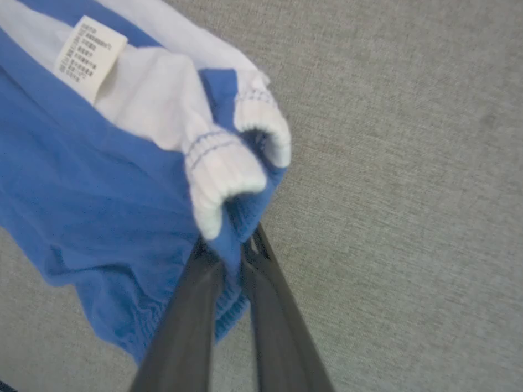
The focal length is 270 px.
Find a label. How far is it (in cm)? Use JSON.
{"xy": [89, 56], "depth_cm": 10.4}
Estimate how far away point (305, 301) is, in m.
0.123
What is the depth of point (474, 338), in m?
0.112
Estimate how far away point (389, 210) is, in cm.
11.5
